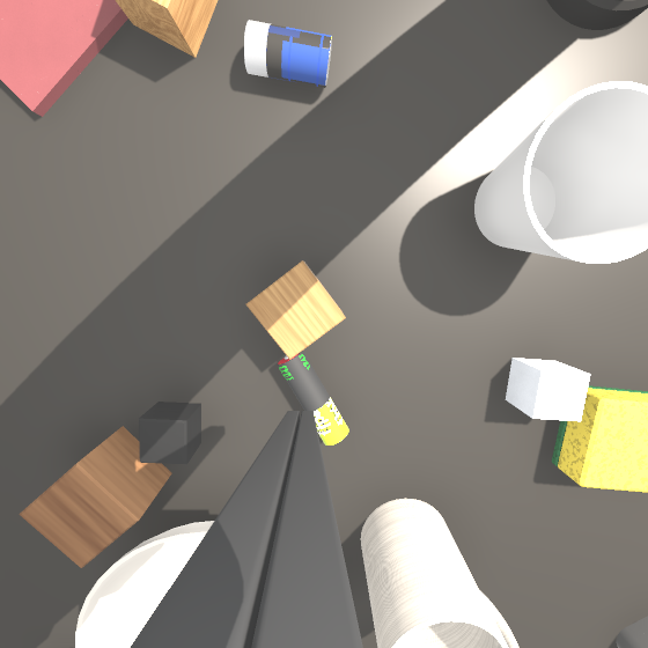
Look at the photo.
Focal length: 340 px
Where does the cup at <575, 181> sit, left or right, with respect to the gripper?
right
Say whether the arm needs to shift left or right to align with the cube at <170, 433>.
left
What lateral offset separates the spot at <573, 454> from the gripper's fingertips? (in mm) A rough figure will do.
right by 193 millimetres
